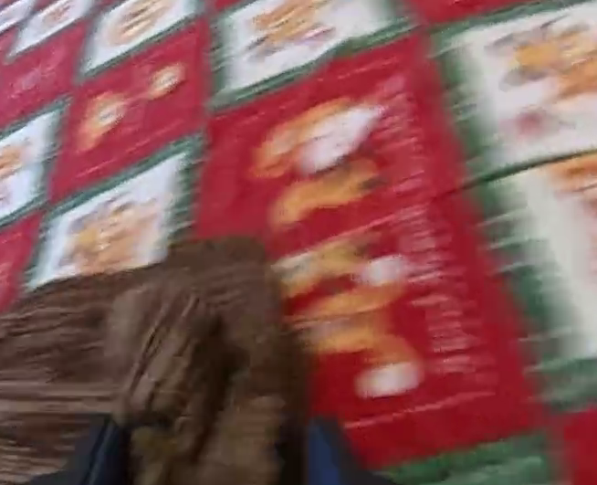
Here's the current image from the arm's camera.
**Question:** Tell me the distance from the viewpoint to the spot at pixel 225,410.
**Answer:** 11.7 cm

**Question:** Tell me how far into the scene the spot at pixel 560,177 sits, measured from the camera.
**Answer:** 13.9 cm

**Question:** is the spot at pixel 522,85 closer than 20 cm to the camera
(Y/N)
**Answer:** Y

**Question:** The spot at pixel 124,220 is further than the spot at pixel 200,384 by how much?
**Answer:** 9.5 cm

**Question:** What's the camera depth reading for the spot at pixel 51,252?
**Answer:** 22.4 cm

